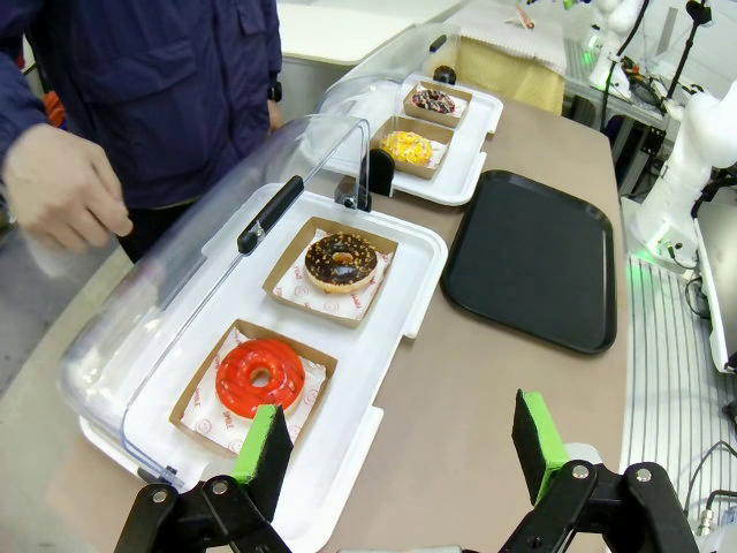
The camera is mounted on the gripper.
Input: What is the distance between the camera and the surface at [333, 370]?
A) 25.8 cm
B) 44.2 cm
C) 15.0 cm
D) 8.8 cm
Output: B
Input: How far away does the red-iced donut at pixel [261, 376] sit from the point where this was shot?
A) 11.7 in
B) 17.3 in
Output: B
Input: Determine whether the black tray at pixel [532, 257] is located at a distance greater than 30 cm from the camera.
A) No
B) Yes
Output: B
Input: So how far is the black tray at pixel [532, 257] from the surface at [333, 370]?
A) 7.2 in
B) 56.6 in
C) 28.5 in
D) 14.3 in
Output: D
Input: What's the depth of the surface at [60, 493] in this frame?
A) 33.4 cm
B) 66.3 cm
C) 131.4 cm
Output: A
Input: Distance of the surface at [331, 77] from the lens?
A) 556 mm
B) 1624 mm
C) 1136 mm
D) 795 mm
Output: C
